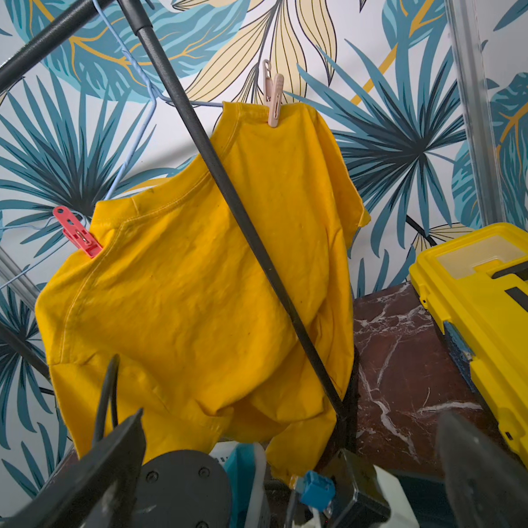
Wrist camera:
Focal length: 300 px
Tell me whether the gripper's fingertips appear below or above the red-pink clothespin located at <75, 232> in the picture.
Below
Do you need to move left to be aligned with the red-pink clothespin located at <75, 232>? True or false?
True
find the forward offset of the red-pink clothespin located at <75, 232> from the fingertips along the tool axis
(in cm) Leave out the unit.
18.3
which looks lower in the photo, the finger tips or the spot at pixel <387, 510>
The spot at pixel <387, 510>
